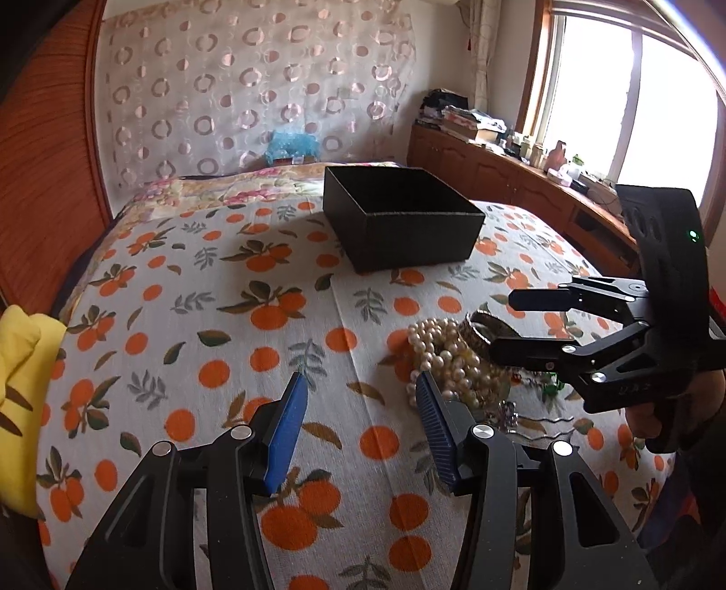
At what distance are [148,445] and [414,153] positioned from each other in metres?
2.408

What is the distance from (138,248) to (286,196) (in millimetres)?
895

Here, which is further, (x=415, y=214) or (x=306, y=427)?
(x=415, y=214)

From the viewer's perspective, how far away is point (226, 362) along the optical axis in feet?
0.528

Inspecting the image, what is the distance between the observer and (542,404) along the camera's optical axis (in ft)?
0.535

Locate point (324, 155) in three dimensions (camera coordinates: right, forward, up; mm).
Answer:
(-291, 1876, 1156)

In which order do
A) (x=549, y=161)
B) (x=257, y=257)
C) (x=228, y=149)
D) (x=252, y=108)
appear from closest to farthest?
1. (x=257, y=257)
2. (x=549, y=161)
3. (x=252, y=108)
4. (x=228, y=149)

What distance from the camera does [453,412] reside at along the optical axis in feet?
0.286

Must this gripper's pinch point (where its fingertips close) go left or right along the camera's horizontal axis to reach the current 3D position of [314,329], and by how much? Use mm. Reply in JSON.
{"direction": "left", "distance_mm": 33}

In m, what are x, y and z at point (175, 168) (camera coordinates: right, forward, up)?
(-1.329, 1.465, 0.998)

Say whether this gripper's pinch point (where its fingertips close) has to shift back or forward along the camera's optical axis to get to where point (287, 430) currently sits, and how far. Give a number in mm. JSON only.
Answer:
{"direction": "back", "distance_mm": 46}

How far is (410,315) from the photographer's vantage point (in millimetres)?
211

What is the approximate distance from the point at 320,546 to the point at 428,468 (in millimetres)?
70

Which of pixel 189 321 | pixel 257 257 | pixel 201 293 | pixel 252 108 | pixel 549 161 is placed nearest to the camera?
pixel 189 321

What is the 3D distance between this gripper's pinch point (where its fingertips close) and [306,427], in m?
0.044

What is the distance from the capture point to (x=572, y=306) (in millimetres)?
174

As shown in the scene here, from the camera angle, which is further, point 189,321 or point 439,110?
point 439,110

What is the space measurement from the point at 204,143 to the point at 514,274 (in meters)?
2.054

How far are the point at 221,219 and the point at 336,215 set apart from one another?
0.459 feet

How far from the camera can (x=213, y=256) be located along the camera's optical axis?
0.235 m

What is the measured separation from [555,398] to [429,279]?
0.492ft

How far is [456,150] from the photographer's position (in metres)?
1.600

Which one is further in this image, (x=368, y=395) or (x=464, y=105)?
(x=464, y=105)

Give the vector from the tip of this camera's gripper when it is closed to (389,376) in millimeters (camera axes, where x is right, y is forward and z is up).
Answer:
(17, 40, -7)

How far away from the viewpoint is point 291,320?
19.3cm

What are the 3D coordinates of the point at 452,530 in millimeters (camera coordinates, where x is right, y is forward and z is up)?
(46, 104, -114)

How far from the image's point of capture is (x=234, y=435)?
0.071 metres
